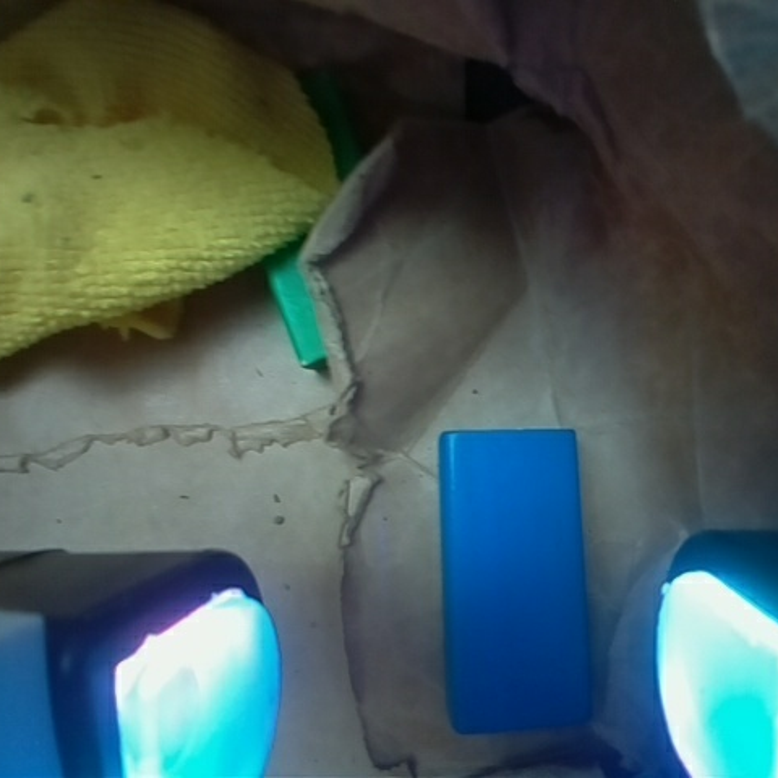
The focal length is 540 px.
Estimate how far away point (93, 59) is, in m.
0.102
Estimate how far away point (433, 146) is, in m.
0.121
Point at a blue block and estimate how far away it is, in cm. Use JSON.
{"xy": [509, 485], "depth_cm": 11.6}
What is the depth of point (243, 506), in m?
0.128
